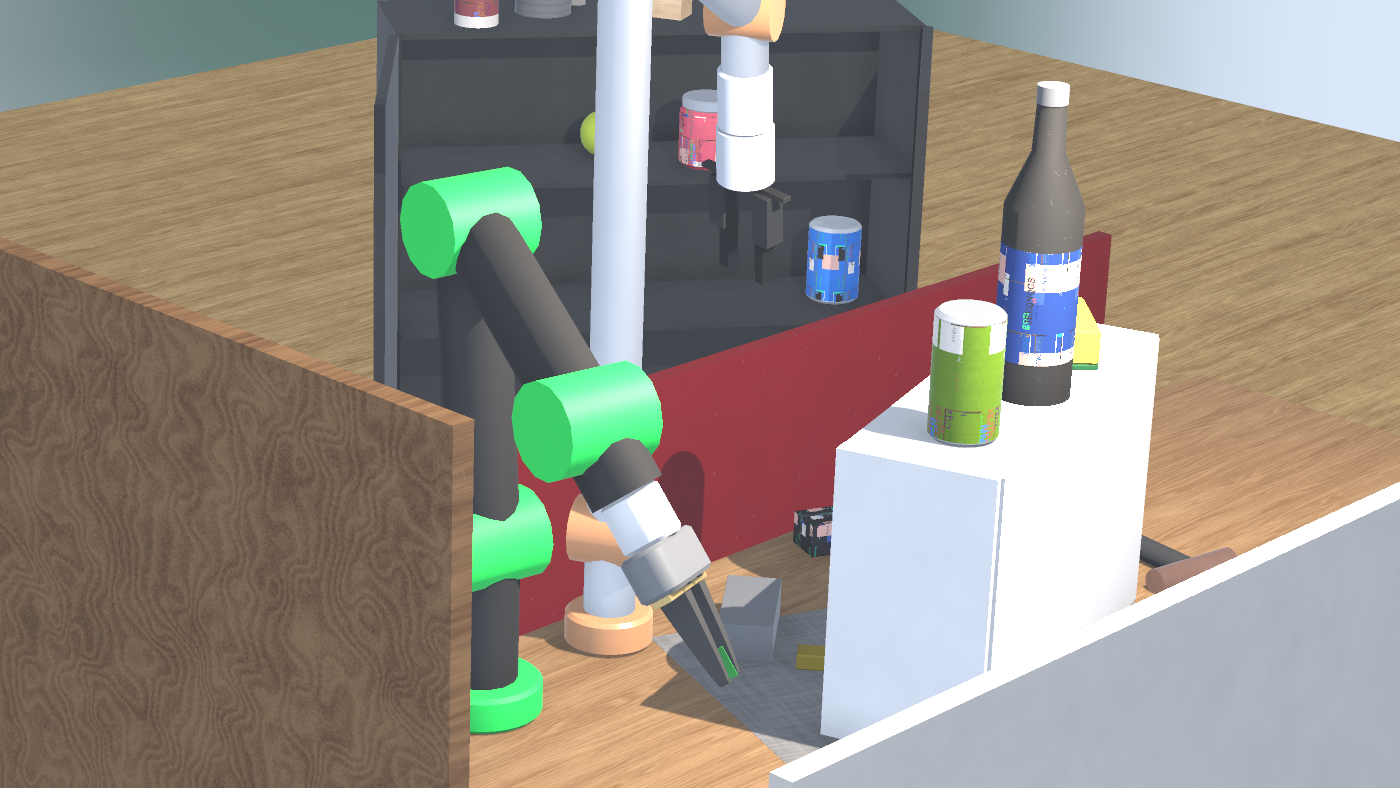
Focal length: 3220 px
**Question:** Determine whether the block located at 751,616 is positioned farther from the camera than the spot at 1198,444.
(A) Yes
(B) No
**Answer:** (B)

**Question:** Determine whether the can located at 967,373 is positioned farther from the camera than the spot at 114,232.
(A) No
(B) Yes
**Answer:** (A)

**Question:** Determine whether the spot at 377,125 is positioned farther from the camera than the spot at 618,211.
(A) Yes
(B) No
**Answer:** (A)

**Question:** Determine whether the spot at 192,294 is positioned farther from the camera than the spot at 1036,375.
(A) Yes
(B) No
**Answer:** (A)

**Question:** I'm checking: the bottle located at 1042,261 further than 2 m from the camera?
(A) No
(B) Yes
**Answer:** (B)

